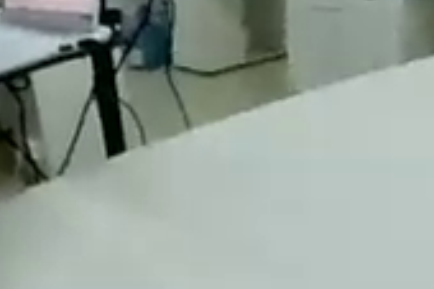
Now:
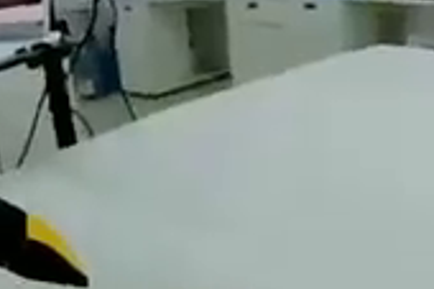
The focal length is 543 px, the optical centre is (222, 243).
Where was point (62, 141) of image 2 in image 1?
[109, 145]
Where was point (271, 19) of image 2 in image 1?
[330, 4]
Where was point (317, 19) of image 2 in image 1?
[377, 8]
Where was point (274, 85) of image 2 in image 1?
[331, 97]
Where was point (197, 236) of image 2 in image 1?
out of view
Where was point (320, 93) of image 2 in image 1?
[389, 112]
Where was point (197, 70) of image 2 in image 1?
[252, 49]
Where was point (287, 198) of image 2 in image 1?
[358, 260]
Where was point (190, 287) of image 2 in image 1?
out of view
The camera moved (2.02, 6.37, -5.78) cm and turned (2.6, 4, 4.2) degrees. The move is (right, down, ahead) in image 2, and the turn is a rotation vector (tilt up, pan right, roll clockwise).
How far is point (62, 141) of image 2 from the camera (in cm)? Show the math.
Same point in image 1: (109, 145)
Lens distortion: too large to triangulate
Depth by eye: about 89.4 cm
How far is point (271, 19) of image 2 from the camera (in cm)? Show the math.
Same point in image 1: (330, 4)
Lens distortion: too large to triangulate
Depth by eye: about 274.6 cm
